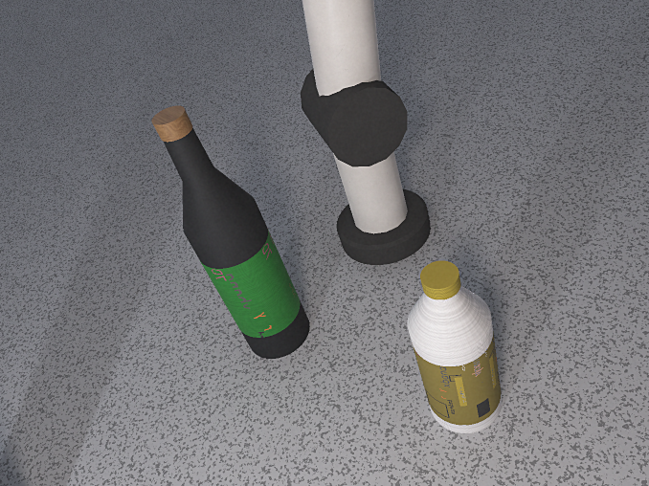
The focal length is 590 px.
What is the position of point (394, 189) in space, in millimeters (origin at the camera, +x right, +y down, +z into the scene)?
(84, -63, 699)

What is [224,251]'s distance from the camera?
0.562 m

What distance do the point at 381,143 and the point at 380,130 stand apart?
15 mm

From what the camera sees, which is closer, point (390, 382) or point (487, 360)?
point (487, 360)

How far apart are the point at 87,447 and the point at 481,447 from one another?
42.3cm

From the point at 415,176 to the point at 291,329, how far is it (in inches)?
12.69

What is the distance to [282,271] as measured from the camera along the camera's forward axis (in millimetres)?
626

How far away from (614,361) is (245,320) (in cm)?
37.1

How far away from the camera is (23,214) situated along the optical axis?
1.080 m

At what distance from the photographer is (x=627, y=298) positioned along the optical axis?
0.603 m

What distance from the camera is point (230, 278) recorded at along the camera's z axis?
587 mm

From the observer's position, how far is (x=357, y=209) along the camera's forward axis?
0.715 metres

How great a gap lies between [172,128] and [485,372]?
0.335m

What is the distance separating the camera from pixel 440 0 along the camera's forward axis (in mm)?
1287

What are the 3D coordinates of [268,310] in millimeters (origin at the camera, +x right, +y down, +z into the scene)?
(-59, 71, 623)

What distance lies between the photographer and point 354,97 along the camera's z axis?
589mm

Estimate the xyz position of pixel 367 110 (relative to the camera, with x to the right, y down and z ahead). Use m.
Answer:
(0.044, -0.136, 0.603)

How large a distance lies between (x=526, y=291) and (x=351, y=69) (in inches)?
12.05

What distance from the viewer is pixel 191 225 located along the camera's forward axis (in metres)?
0.556
